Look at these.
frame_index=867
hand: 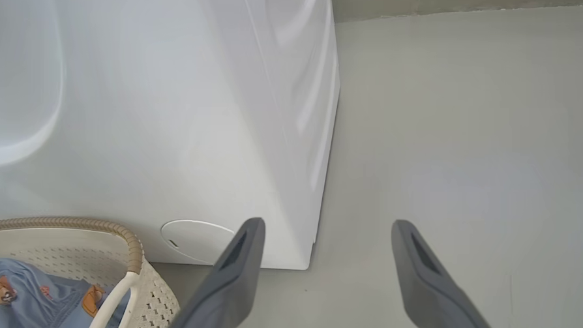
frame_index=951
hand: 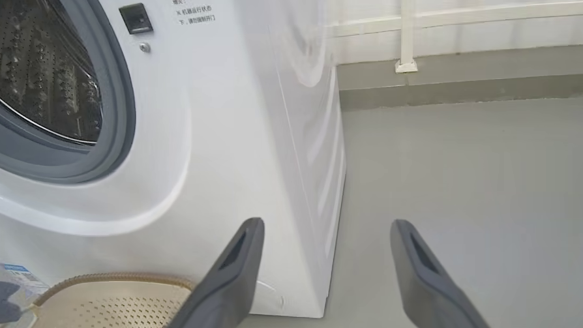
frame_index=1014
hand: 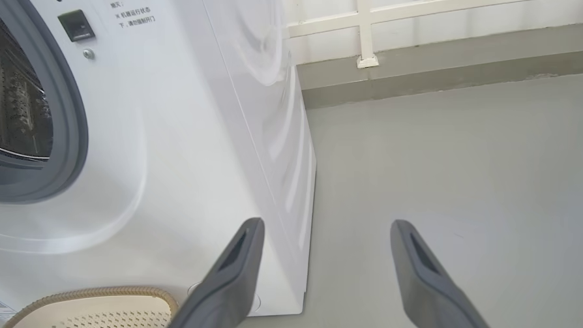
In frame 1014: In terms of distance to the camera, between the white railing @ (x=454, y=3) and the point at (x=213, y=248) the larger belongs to the white railing @ (x=454, y=3).
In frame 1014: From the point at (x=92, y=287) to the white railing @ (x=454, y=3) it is 109.4 centimeters.
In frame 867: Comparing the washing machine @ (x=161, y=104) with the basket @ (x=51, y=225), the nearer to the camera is the washing machine.
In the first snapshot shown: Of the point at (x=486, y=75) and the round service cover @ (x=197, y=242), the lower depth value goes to the round service cover @ (x=197, y=242).
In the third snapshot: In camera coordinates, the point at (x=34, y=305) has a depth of 47.5 centimeters.
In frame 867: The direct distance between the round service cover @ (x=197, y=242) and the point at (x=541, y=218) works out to 41.6 centimeters.
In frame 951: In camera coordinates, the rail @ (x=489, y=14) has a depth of 87.8 centimeters.
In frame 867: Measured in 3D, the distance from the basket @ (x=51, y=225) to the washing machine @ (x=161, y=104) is 26.3 centimeters.
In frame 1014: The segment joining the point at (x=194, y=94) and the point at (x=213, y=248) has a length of 20.1 centimeters.
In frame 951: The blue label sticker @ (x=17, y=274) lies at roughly 57.3 centimeters from the camera.
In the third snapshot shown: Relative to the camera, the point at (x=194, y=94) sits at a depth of 27.5 centimeters.
